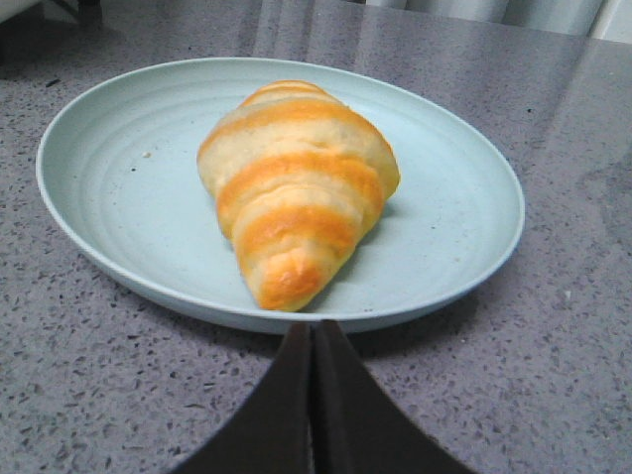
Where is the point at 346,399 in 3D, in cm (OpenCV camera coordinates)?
(0.5, 2.7, 8.0)

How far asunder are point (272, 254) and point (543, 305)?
0.371 ft

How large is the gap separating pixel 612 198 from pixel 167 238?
238 mm

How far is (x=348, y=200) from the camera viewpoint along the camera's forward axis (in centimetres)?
18.0

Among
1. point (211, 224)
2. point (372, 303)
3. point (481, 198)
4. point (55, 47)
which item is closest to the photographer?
point (372, 303)

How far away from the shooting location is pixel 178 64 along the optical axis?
0.266m

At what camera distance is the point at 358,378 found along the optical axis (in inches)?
3.42

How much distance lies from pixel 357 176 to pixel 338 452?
0.132 m

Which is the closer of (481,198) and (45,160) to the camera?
(45,160)

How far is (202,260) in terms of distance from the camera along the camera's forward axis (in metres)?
0.190

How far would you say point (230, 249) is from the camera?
0.646 ft

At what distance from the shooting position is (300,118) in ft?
0.610

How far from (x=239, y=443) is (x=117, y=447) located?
0.083 meters

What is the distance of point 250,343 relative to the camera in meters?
0.165

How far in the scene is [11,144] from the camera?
235mm

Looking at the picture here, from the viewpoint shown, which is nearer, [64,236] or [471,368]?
[471,368]

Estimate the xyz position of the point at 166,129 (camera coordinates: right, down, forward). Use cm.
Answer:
(-7.9, -5.7, 25.7)

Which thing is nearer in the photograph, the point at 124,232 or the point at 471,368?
the point at 471,368

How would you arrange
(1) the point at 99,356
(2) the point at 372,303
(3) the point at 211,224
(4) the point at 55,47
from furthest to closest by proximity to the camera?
(4) the point at 55,47
(3) the point at 211,224
(2) the point at 372,303
(1) the point at 99,356

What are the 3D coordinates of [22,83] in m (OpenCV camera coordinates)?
(-0.170, -0.089, 0.284)

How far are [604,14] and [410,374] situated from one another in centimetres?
56.7

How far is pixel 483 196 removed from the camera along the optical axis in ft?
0.755

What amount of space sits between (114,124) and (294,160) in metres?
0.111
